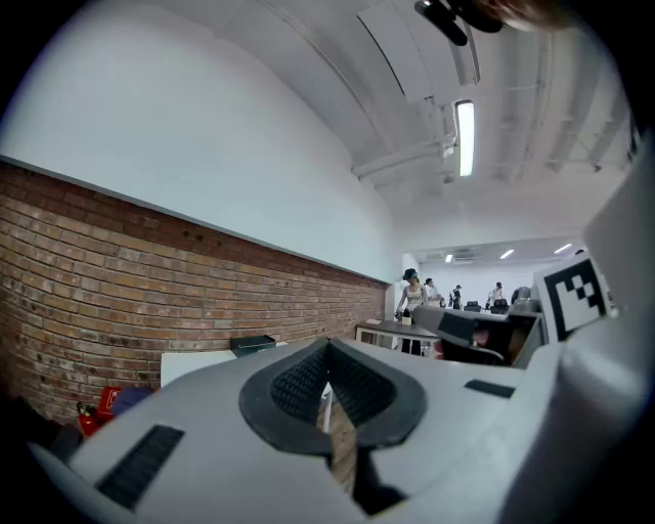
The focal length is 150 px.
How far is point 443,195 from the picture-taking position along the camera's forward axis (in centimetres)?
269.8

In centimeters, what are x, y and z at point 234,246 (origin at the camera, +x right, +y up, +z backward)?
(-58.6, 10.0, -88.8)

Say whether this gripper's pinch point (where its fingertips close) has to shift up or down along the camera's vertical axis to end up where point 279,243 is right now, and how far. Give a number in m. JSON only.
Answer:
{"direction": "up", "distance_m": 0.179}

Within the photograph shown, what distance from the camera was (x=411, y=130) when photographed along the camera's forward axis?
60.08 inches

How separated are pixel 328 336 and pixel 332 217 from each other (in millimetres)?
1232

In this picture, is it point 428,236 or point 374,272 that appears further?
point 428,236

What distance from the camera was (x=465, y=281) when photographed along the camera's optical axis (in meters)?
5.701

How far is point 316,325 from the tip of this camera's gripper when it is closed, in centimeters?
142.7

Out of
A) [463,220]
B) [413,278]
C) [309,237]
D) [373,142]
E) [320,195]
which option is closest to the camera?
[309,237]

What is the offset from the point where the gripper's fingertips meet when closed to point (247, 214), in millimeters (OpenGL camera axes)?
(-477, 330, -710)

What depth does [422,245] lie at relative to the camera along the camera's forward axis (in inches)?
117.05

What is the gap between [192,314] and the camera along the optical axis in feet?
2.144

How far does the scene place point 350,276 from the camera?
197.6 cm

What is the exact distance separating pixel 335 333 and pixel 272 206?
1418mm

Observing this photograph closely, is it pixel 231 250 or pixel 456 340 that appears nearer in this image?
pixel 456 340

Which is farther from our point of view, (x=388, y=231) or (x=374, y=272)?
(x=388, y=231)

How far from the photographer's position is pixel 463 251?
5.508 meters

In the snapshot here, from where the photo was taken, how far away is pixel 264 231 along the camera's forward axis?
90.9cm

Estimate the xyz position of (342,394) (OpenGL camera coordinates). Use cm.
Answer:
(1.0, -8.8, -8.4)

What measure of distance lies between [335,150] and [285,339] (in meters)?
2.119

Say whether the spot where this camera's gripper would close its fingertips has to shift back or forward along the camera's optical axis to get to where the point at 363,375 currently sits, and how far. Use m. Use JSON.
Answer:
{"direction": "back", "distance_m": 0.039}

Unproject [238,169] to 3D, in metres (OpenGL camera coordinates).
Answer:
(-0.534, 0.558, -0.774)

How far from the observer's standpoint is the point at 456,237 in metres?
2.570

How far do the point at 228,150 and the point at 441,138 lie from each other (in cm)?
213.0

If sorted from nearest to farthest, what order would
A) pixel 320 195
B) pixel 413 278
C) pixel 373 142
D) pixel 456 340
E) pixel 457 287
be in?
pixel 456 340 → pixel 320 195 → pixel 373 142 → pixel 413 278 → pixel 457 287

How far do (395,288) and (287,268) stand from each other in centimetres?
258.6

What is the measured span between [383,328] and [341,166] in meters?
2.201
